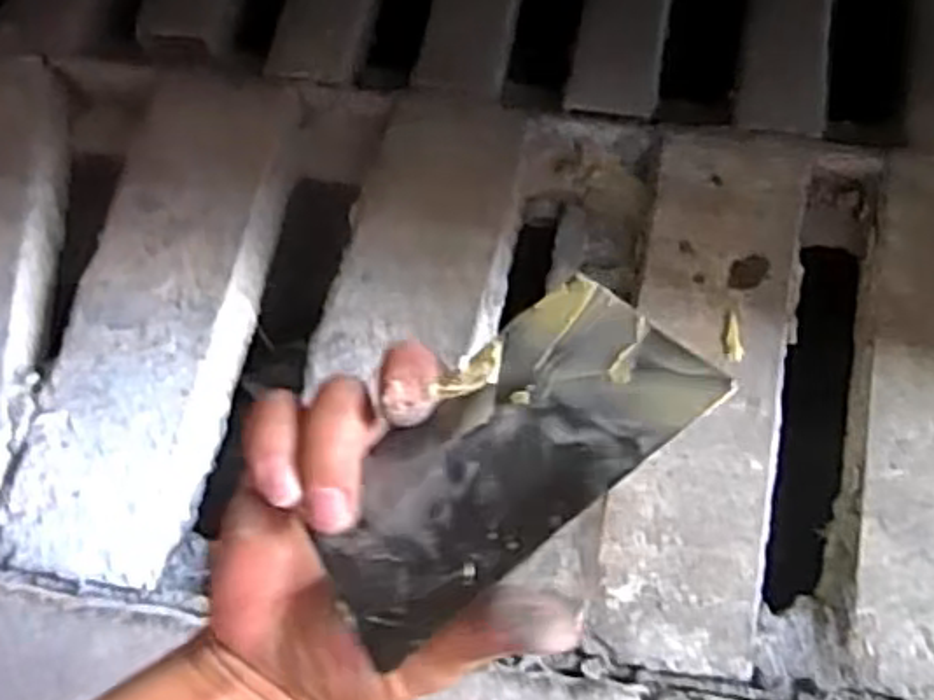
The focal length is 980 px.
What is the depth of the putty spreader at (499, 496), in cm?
30.8
